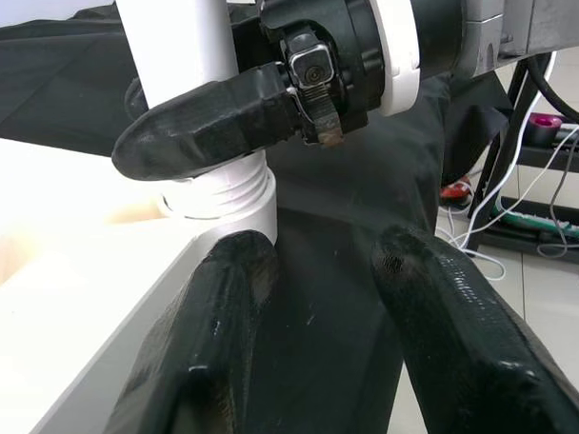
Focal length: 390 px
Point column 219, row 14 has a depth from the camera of 136 millimetres.
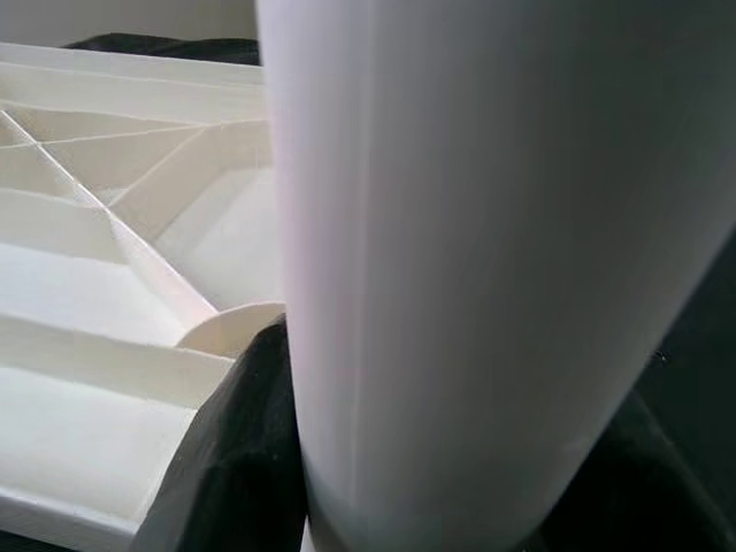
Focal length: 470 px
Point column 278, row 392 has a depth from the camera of 62 millimetres.
